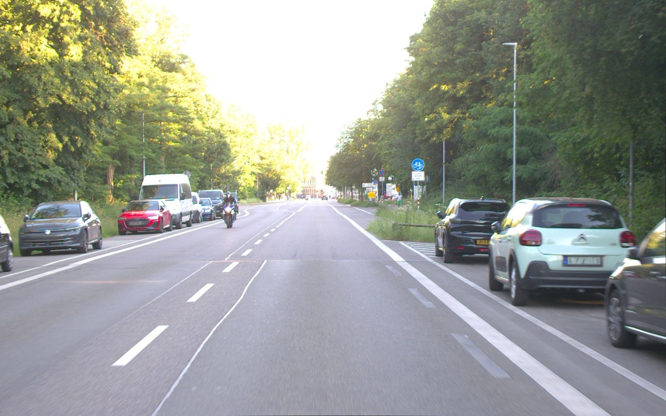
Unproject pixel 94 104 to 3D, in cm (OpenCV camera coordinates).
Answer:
(-1094, -454, 5495)

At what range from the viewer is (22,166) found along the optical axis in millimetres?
54535

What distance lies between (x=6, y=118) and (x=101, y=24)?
323 inches

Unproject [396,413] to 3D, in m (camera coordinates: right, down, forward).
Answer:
(0.46, 1.45, 8.27)

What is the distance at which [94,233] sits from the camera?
32.0 metres

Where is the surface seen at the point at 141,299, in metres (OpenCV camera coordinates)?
(-2.74, 1.37, 17.12)

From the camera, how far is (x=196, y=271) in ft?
74.0

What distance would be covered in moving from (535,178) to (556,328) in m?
55.1

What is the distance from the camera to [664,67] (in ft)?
83.6

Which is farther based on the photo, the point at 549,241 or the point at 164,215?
the point at 164,215

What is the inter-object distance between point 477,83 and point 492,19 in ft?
13.9

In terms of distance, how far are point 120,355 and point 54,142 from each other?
151 feet

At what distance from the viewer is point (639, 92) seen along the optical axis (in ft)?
85.4

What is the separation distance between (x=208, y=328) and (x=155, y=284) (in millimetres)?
6759

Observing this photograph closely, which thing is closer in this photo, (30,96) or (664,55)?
(664,55)

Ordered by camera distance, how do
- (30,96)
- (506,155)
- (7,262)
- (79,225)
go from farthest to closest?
(506,155)
(30,96)
(79,225)
(7,262)

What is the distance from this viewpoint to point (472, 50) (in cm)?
7055

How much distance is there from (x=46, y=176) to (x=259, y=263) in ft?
106

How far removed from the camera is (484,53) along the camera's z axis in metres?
69.8

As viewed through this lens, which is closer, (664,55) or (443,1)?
(664,55)

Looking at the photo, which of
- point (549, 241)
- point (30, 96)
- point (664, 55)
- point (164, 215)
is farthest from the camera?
point (30, 96)

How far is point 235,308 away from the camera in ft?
51.0

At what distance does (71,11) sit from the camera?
54.7 metres
